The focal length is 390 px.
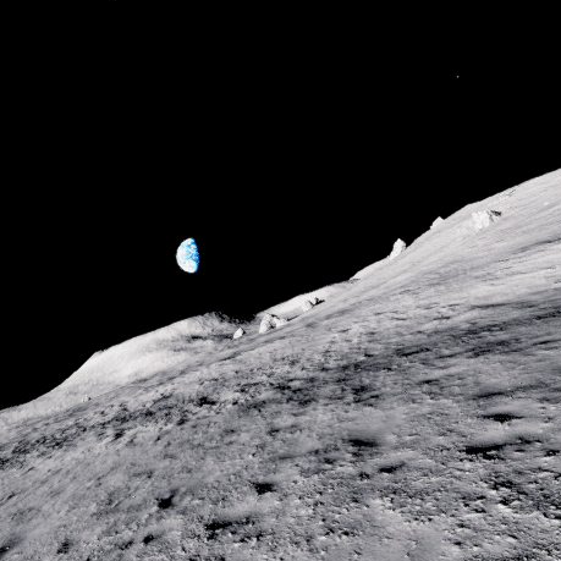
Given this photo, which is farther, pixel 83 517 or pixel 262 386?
pixel 262 386

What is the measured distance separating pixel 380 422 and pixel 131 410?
26.3 m

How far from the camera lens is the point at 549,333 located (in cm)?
947

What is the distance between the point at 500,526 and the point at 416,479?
149 cm

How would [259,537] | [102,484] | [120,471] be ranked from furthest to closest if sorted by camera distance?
1. [120,471]
2. [102,484]
3. [259,537]

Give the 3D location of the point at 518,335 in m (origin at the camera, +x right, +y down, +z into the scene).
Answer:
(6.59, 1.56, 10.31)

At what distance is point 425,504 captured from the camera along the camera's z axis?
14.3 feet

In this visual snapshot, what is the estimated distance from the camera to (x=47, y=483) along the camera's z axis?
13.9 metres

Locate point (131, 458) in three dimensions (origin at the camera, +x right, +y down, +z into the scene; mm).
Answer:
(-4919, 5991, 12801)

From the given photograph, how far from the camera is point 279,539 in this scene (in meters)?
4.79

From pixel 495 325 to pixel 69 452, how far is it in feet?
66.5

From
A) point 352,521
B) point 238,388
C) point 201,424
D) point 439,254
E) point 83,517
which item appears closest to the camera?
point 352,521

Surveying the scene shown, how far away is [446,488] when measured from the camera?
4521 millimetres

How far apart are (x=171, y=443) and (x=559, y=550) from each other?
12058mm

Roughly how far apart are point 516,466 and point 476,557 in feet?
5.28

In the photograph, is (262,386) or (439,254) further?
(439,254)

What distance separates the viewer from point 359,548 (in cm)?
402

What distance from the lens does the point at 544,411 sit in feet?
18.1

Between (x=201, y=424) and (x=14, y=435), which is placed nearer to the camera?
(x=201, y=424)

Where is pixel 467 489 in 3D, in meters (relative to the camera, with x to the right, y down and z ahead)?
(2.24, 2.51, 4.34)

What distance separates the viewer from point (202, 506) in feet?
22.2

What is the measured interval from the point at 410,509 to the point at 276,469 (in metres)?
3.33

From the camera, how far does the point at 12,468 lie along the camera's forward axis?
21223 millimetres
